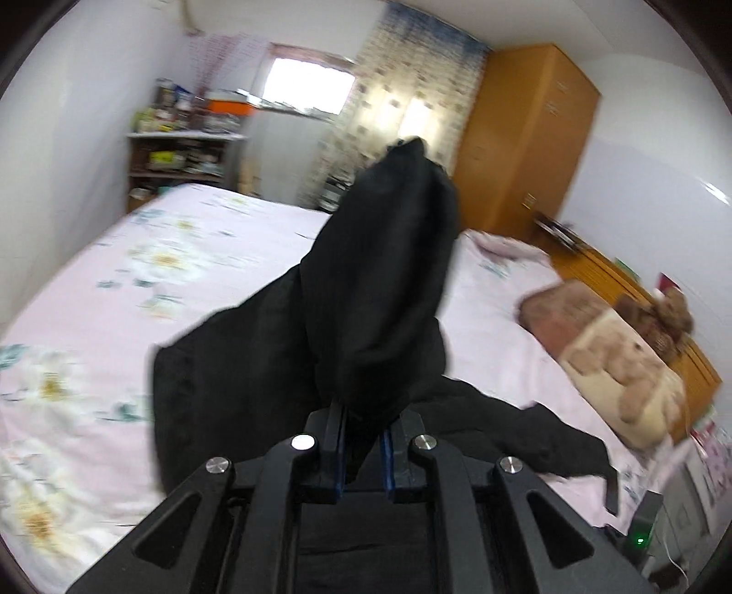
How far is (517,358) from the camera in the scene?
2.236 feet

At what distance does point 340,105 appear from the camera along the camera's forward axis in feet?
4.671

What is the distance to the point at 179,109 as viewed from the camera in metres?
1.084

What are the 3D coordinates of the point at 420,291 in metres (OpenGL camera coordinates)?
(0.018, 0.007, -0.086)

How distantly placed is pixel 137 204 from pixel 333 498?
186.1 centimetres

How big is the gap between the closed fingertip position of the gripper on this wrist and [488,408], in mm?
421

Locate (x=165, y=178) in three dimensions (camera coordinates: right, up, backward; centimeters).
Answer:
(-112.7, 78.1, -119.7)

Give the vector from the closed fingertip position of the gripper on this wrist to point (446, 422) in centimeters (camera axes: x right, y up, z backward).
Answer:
(13.7, -13.9, -28.2)

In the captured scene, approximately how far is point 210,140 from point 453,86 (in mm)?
1584

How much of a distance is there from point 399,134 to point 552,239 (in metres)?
1.195

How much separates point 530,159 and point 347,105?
3.699 ft

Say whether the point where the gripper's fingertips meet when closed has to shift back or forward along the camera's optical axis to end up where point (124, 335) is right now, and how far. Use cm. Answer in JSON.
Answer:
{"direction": "forward", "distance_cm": 18.8}

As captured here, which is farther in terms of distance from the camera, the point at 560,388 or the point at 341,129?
the point at 341,129

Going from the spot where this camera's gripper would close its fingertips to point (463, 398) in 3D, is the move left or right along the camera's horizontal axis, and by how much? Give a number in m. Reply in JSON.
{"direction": "right", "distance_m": 0.182}

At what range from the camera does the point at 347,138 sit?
5.093 ft

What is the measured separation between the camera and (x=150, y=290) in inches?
16.18

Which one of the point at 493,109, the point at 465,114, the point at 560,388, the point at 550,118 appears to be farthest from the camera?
the point at 465,114

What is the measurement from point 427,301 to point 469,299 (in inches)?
34.07

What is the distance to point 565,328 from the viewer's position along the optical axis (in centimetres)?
75.9

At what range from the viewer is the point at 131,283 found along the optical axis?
0.392 m

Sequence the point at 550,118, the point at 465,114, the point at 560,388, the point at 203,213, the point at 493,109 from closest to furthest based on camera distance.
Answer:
the point at 560,388, the point at 203,213, the point at 550,118, the point at 493,109, the point at 465,114

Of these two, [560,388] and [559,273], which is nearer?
[560,388]

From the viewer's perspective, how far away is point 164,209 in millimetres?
638

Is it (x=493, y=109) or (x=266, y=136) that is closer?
(x=493, y=109)

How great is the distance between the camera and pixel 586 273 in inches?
43.55

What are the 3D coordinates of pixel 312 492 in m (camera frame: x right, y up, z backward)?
(-0.013, -0.049, -0.065)

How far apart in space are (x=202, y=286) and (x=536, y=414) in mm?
706
